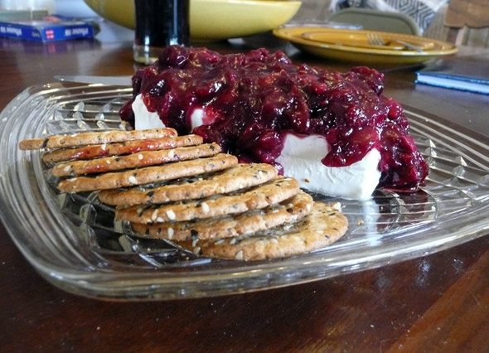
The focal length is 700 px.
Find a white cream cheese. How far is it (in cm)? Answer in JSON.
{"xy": [298, 159], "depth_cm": 28.8}
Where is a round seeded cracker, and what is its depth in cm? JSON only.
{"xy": [230, 222], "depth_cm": 22.7}
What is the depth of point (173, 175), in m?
0.24
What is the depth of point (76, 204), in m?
0.25
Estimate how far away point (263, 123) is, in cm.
28.2
